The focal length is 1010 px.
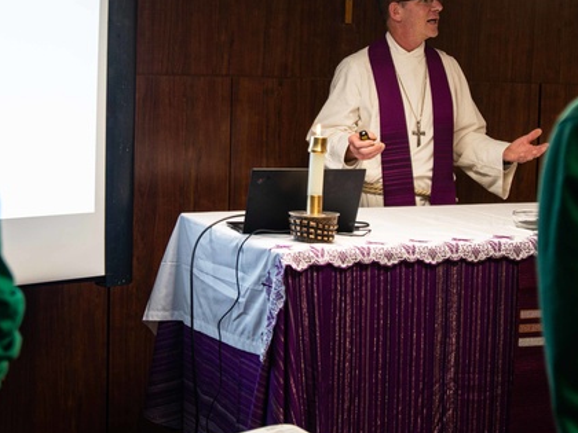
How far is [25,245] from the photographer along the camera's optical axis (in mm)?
3547

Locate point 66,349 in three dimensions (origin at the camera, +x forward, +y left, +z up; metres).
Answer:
(4.34, 0.95, -0.57)

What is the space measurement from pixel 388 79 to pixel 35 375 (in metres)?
1.99

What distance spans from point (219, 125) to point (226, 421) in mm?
1645

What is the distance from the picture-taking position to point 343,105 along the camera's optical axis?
171 inches

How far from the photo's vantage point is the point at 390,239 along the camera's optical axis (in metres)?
3.25

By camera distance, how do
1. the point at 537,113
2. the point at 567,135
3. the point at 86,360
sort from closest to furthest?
1. the point at 567,135
2. the point at 86,360
3. the point at 537,113

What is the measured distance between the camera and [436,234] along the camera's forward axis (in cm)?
338

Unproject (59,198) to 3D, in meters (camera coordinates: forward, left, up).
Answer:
(3.63, 0.83, 0.07)

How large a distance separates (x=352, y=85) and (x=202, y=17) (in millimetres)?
753

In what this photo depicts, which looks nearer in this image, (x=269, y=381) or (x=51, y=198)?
(x=269, y=381)

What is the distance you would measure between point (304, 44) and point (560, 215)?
390 centimetres

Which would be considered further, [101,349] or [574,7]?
[574,7]

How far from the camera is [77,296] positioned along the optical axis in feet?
14.2

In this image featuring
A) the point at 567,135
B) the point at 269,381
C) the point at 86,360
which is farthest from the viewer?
the point at 86,360

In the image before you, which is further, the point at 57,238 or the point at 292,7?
the point at 292,7

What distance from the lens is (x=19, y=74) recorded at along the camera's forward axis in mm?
3478

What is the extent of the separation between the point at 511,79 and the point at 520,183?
1.84ft

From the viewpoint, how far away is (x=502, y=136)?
5340mm

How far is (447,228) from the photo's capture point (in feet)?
11.5

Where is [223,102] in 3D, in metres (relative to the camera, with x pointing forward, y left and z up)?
(4.59, 0.30, 0.52)

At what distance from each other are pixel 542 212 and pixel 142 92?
3.57 metres

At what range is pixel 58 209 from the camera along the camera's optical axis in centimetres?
363
